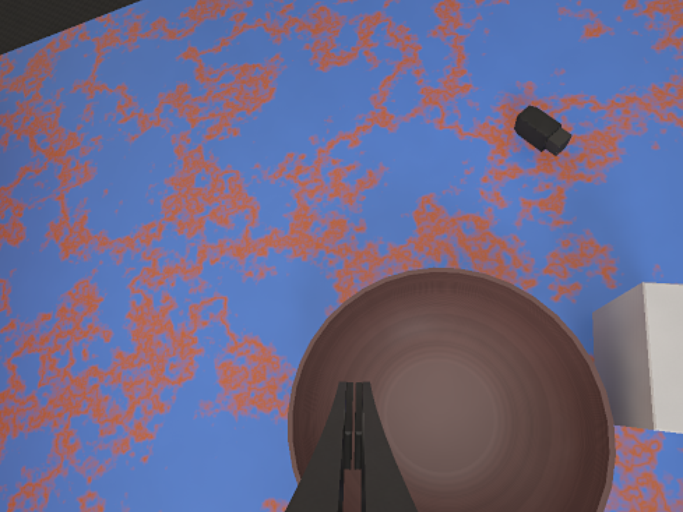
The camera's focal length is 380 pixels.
wrist-cam vertical offset from the gripper's centerline to the bowl at (468,423): 11.3 centimetres down
lateral correction for the box at (675,360): Right
vertical aim offset for the plug at (541,130), gripper frame: 7.4 centimetres up
point (523,21) distance (gripper tips): 40.1 centimetres
distance, fingertips to point (538,472): 18.2 centimetres
the bowl at (468,423) horizontal side vs hand: Right
the plug at (541,130) side-to-side offset relative to the gripper: 14.5 centimetres to the right
